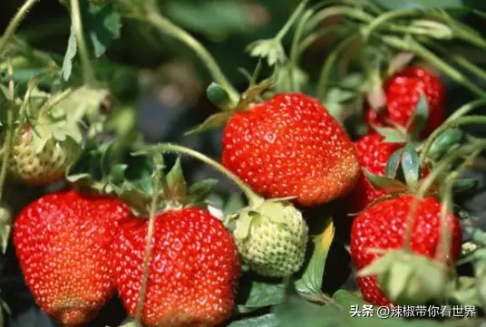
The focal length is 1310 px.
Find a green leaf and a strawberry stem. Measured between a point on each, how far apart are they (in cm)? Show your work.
Green leaf: at (316, 262), depth ≈ 37.8 cm
Strawberry stem: at (150, 235), depth ≈ 35.4 cm
Difference in the image plane ≈ 4.7 cm
Depth difference = 37.8 − 35.4 = 2.4 cm
Distance = √(difference in the image plane² + depth difference²) = √(4.7² + 2.4²) = 5.3 cm
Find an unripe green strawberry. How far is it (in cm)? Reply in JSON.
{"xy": [271, 238], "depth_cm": 36.1}
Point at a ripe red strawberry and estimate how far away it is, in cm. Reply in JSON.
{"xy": [290, 149], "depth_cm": 37.2}
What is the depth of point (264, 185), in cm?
37.5
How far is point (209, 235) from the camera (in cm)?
36.4
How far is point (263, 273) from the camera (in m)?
0.376
